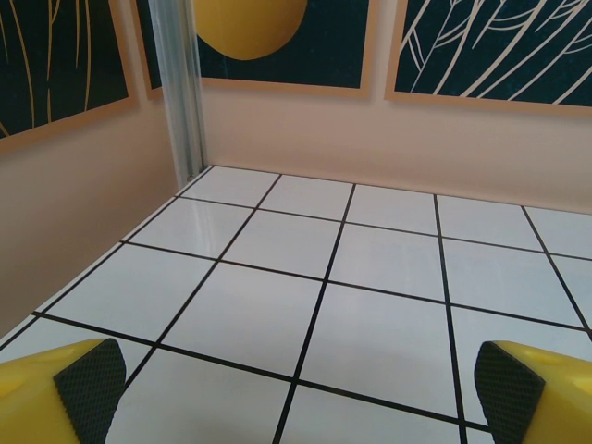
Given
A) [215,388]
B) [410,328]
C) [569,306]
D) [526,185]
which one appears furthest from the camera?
[526,185]

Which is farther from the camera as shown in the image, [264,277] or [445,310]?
[264,277]

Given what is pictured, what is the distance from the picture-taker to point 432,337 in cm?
26.3

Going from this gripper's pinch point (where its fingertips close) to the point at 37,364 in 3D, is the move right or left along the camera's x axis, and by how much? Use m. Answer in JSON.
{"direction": "left", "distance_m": 0.055}

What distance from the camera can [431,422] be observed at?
0.685 feet

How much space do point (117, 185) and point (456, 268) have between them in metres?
0.364

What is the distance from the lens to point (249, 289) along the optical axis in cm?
30.3

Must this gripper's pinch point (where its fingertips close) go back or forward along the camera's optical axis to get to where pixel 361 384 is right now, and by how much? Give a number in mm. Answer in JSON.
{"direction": "forward", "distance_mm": 136}

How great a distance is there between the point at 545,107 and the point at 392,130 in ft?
0.553

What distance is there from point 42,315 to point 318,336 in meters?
0.209

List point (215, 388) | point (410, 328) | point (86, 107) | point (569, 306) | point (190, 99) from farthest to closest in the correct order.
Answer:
point (190, 99), point (86, 107), point (569, 306), point (410, 328), point (215, 388)

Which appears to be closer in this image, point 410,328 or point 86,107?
point 410,328

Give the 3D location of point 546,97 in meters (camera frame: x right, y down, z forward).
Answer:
(0.281, -0.141, 0.404)

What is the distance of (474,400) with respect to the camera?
0.222 metres

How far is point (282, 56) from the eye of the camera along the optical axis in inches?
18.11

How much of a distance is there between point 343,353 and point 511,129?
35.0 centimetres

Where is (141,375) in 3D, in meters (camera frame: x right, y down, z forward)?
(-0.097, 0.097, 0.232)

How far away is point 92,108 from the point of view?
371 mm

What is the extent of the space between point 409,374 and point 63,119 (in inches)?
14.31

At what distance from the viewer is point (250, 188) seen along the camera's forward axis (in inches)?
18.28

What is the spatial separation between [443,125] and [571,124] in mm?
136

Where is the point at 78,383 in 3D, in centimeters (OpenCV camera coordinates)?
(-4.6, 3.4, 7.6)

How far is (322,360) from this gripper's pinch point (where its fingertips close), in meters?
0.162

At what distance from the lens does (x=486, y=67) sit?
0.407 meters

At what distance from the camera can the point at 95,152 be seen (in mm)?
376

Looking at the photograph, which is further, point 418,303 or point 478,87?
point 478,87

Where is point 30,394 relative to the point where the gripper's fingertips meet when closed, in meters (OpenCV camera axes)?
(-0.048, -0.004, -0.029)
